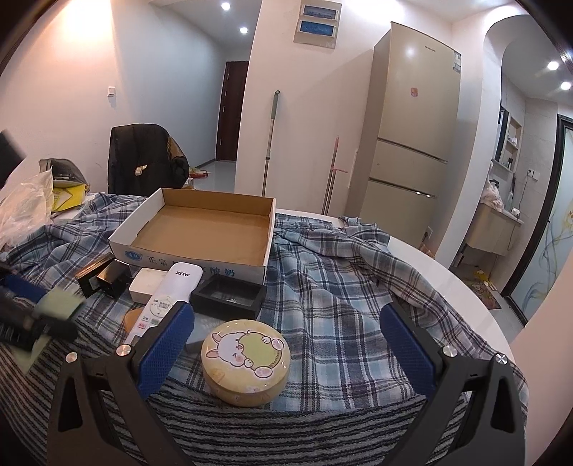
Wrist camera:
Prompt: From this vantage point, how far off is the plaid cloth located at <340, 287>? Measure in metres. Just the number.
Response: 0.306

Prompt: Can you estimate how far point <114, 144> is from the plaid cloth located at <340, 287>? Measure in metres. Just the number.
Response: 1.654

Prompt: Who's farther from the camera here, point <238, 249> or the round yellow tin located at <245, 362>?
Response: point <238, 249>

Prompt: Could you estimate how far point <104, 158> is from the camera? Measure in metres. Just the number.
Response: 1.395

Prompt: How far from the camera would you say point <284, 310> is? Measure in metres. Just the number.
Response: 0.250

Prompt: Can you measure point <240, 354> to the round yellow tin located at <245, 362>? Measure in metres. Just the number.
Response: 0.008

